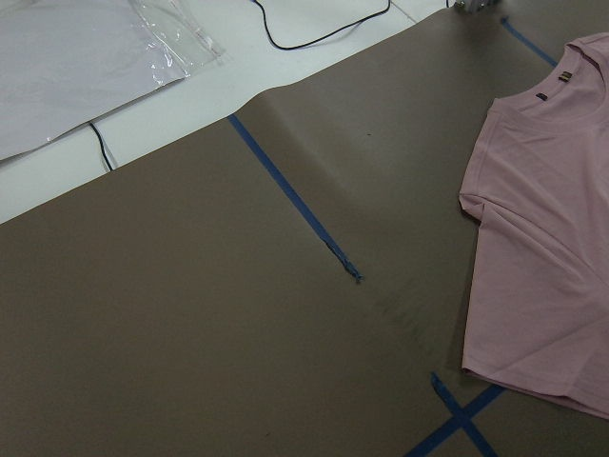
Operator: What is the depth value of the white bench @ (x=248, y=68) in cm? Digits only.
Robot: 71.1
Operator: Can you measure the white bench @ (x=248, y=68) to the surface at (x=10, y=264) in cm? Digits only.
Robot: 45.0
Operator: What's the distance to the surface at (x=89, y=305) from the camera position in cm? Digits only.
Robot: 41.8
Operator: I need to know which of the surface at (x=29, y=83) and the surface at (x=190, y=419) is farther from the camera.
Robot: surface at (x=29, y=83)
Operator: Is the surface at (x=507, y=44) located more distant from the camera compared to the surface at (x=511, y=199)? True or false?
Robot: true
Operator: When you look at this picture and think about how far things are from the camera, which would you say is nearer, the surface at (x=10, y=264) or the surface at (x=165, y=41)?
Robot: surface at (x=10, y=264)
